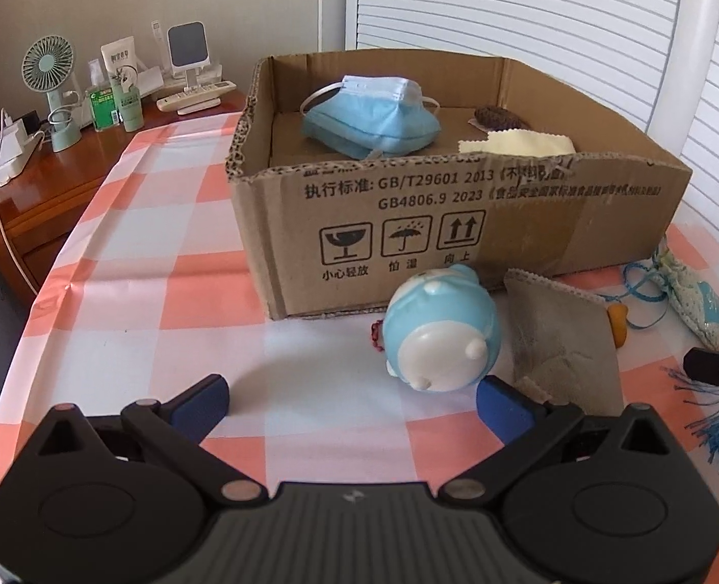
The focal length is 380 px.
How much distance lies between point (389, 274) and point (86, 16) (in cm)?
83.4

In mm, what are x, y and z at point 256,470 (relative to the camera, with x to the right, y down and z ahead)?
(-38, 66, 126)

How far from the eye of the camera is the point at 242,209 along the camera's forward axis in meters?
0.124

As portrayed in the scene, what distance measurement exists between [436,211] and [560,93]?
232 millimetres

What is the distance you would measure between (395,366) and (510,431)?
48 mm

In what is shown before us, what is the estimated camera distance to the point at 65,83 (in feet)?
1.397

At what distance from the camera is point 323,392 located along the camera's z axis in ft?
0.494

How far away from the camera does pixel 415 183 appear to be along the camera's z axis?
129mm

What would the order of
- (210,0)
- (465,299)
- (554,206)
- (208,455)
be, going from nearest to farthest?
(208,455) < (465,299) < (554,206) < (210,0)

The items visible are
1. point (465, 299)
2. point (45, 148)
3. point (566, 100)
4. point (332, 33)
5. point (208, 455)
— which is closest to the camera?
point (208, 455)

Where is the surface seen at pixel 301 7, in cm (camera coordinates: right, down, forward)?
(-13.5, -67.1, 70.6)

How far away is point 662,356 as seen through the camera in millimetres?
159

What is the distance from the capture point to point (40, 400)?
13.0 centimetres

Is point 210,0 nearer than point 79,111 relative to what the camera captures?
No

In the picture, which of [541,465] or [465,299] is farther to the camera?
[465,299]

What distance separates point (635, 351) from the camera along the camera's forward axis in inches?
6.37

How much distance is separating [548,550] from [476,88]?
0.395 metres

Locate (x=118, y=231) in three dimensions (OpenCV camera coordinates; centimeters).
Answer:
(-16.1, -4.0, 21.6)

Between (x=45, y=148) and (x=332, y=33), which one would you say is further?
(x=332, y=33)

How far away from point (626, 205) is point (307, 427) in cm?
18.7

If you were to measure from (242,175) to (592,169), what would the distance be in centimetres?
14.3

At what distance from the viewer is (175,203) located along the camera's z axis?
0.240 m

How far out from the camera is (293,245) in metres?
0.138
